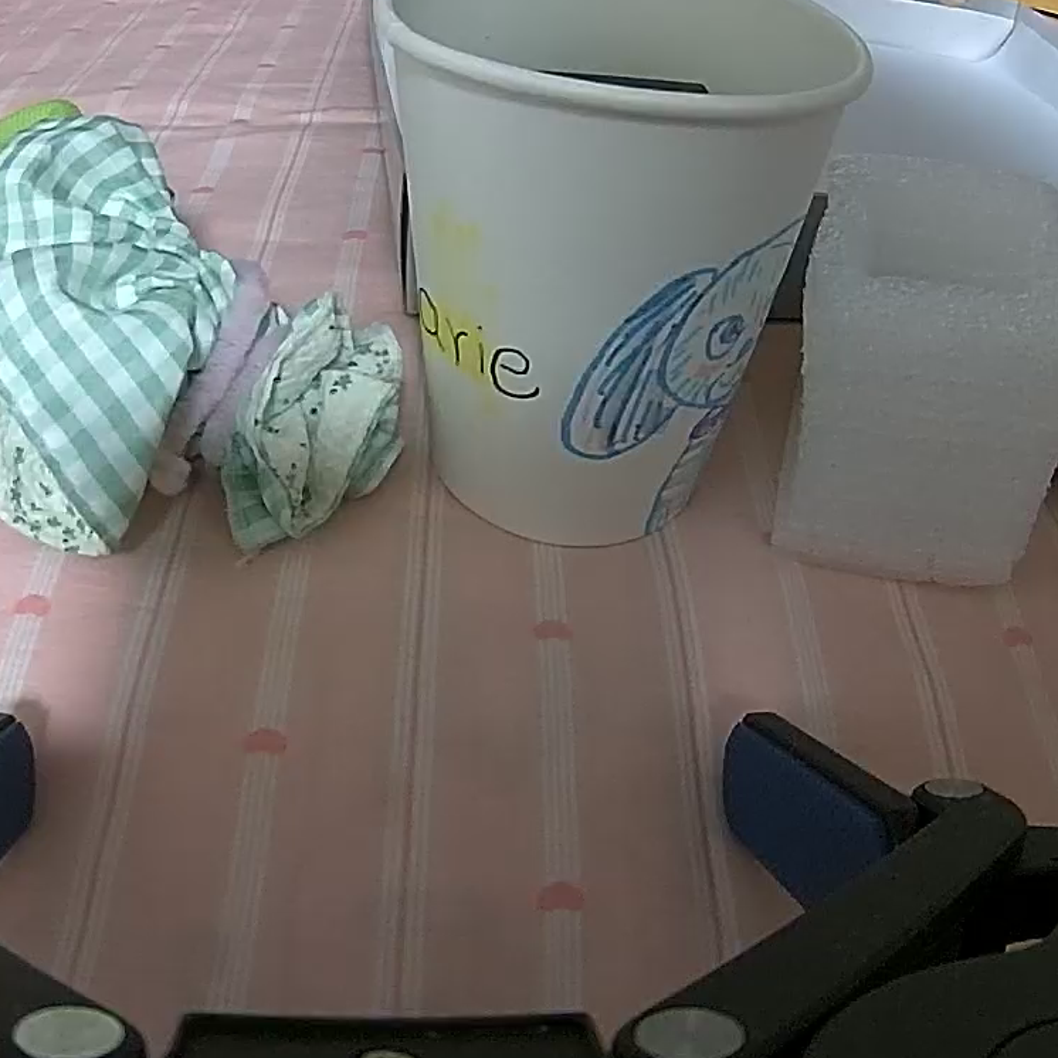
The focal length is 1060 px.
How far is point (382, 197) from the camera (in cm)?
27.4
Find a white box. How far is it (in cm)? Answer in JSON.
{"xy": [986, 91], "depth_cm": 36.3}
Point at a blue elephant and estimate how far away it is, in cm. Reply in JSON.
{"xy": [647, 365], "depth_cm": 15.4}
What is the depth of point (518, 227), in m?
0.142
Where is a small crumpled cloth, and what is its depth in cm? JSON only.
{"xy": [314, 417], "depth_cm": 17.8}
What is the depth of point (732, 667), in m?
0.163
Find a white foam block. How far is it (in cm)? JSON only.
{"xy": [932, 372], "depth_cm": 14.7}
